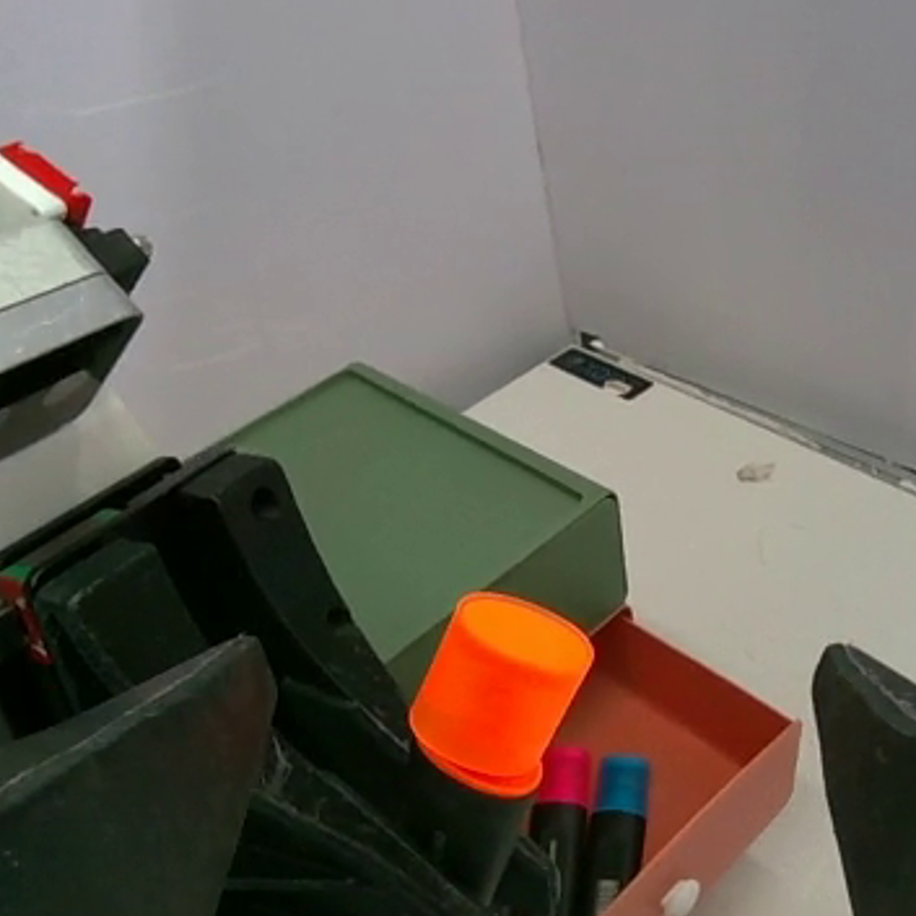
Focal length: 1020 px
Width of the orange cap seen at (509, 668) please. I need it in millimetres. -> 26 mm
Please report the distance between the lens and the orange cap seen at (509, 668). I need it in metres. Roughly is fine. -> 0.18 m
